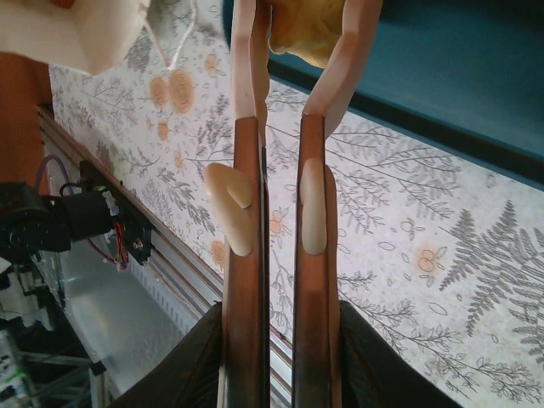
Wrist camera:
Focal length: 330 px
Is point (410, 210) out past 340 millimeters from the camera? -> no
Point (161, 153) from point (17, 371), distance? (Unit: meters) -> 3.607 meters
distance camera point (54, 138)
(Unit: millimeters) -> 596 millimeters
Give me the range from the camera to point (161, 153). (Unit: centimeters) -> 35.7 centimeters
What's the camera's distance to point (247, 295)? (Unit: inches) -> 3.1 inches
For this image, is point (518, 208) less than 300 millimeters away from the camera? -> yes
